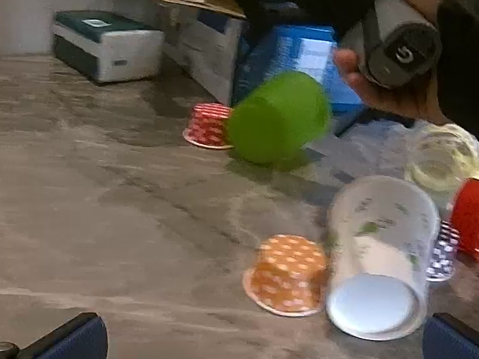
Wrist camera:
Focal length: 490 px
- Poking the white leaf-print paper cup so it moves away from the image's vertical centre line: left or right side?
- left
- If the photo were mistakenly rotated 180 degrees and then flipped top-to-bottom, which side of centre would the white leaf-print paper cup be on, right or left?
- left
